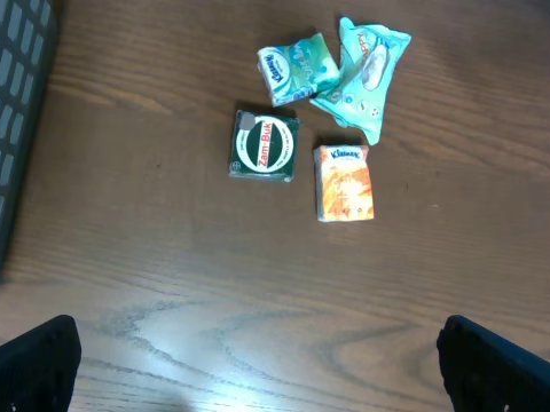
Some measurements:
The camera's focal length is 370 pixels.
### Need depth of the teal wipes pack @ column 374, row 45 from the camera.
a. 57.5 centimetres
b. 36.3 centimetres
b

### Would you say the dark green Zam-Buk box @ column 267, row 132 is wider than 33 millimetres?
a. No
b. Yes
b

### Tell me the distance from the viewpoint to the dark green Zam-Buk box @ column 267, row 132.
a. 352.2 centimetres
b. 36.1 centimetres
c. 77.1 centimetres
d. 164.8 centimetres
b

